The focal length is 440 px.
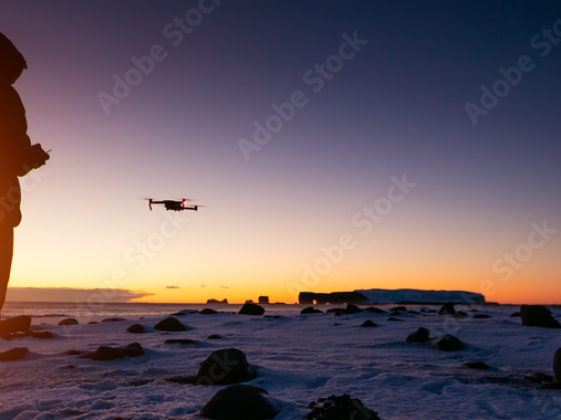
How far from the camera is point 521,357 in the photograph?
903 centimetres

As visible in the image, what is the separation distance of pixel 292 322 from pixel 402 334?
635 centimetres

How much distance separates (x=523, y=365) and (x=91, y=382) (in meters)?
7.31

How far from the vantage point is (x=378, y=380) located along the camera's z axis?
6.33 meters

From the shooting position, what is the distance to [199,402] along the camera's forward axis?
467 centimetres

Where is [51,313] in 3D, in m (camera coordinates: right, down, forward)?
(-18.10, 8.19, 32.41)

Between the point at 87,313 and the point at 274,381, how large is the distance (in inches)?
1397

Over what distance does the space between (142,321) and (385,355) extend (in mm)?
11693

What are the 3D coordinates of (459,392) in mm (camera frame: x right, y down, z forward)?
(2233, 2364, 5859)

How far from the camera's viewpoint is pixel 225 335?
41.9 ft

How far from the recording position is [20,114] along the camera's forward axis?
142 inches

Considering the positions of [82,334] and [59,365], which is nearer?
[59,365]

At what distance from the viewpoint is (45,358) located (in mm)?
7447

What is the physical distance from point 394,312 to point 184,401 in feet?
67.3

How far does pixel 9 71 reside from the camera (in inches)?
141

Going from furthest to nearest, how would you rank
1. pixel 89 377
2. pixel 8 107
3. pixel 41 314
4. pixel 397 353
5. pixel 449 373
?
pixel 41 314, pixel 397 353, pixel 449 373, pixel 89 377, pixel 8 107

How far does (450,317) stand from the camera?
1846 centimetres

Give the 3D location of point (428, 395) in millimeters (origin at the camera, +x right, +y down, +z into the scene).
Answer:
(1795, 2331, 5662)

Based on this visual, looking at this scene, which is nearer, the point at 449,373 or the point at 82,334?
the point at 449,373

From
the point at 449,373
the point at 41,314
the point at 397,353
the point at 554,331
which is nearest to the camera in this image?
the point at 449,373

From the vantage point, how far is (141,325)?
14.5 metres

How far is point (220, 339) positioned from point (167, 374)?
5097mm

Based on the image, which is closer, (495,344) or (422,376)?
(422,376)
